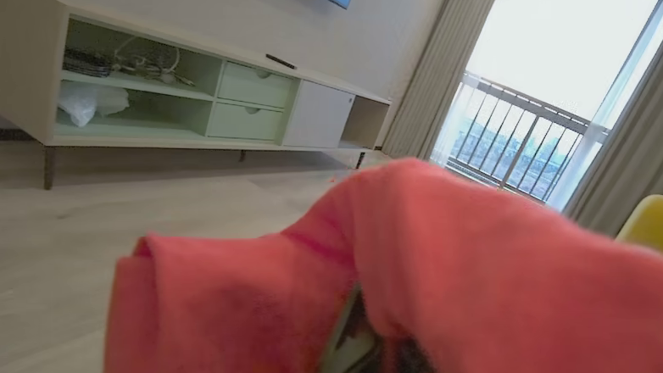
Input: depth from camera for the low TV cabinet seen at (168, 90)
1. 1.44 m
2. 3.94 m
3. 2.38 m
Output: 1
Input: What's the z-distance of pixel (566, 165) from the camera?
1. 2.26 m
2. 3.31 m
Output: 2
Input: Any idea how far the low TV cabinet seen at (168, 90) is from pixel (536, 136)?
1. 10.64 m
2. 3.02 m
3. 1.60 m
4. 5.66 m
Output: 2
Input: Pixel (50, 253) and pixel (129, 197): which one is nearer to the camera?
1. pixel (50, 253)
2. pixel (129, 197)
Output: 1
